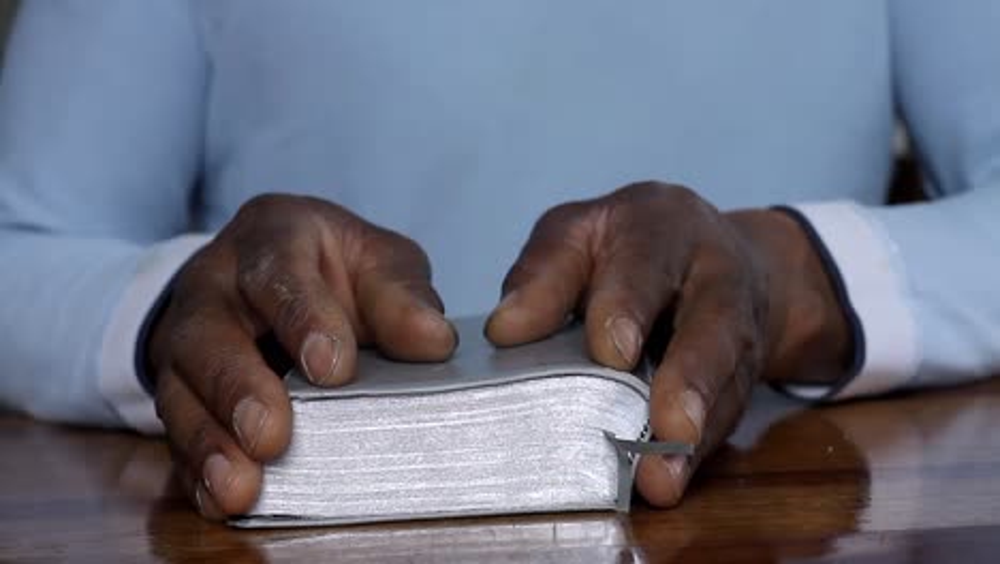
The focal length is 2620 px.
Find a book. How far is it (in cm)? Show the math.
Position in the image: (462, 436)
Edges: (266, 466), (646, 411)
Size in pixels = sqrt((646 - 266)^2 + (466 - 411)^2) = 384 px
Physical size ≈ 13.5 cm
Depth = focal length * physical size / size in pixels = 2620 * 13.5 / 384 = 92.1 cm
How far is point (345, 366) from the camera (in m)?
0.93
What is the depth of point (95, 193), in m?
1.37
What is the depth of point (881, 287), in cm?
116.9
